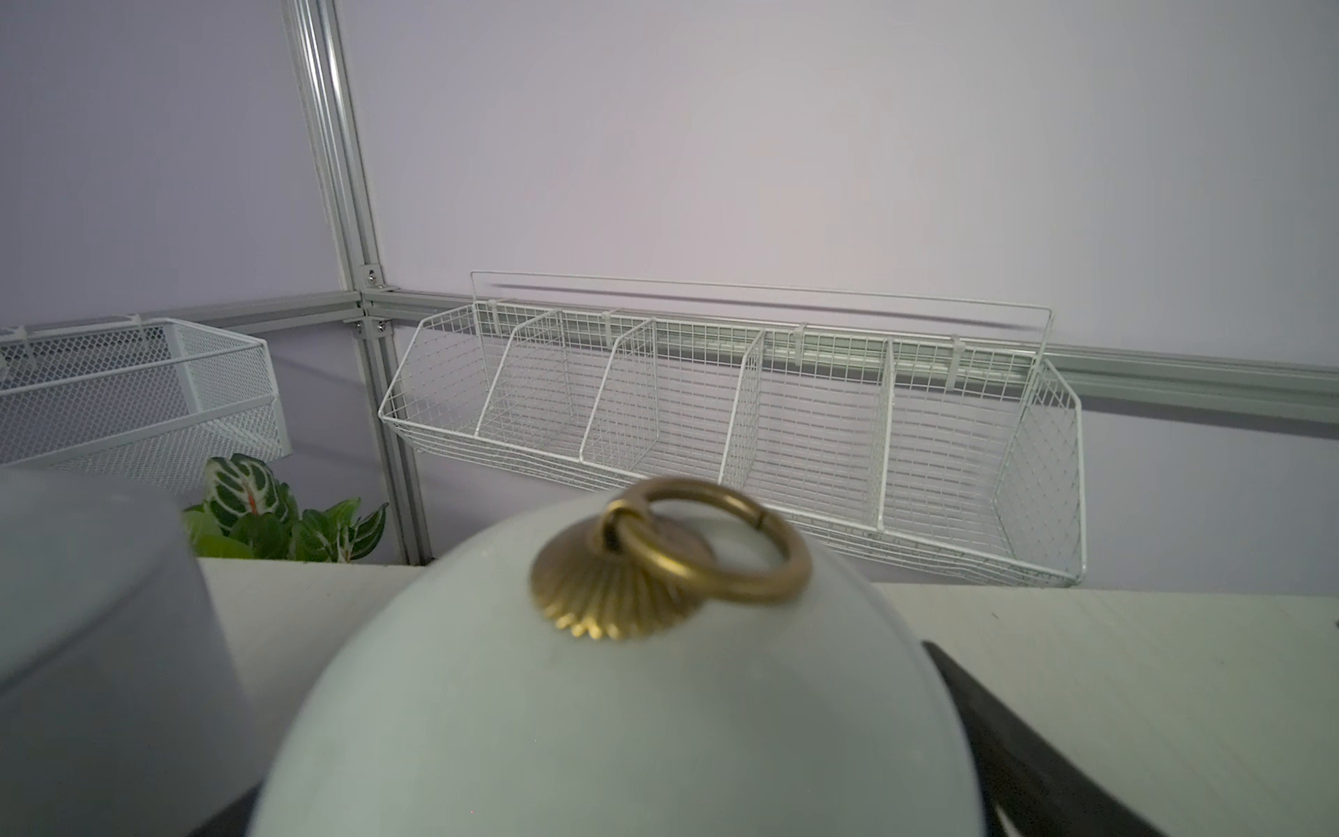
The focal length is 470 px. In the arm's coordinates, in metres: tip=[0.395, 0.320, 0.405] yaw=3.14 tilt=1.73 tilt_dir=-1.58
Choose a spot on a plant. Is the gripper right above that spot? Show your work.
Plant: at (248, 521)
Where the gripper would land: (675, 674)
Offset right in the image ≈ -0.303 m
Offset up in the image ≈ 0.215 m
Image right, in the arm's axes = (cos(yaw), sin(yaw)) = (cos(3.14), sin(3.14)) = (-1.000, 0.002)
Image up, in the arm's axes = (-sin(yaw), cos(yaw)) = (-0.002, -1.000)
Move = offset right · image right + offset up · image up = -0.303 · (-1.000, 0.002) + 0.215 · (-0.002, -1.000) = (0.303, -0.216) m
New position = tip + move = (0.395, 0.320) + (0.303, -0.216) = (0.698, 0.104) m
Length of the move = √(0.303² + (-0.216)²) = 0.372 m
Lined up (within 0.02 m)? 0.372 ≥ 0.02, so no
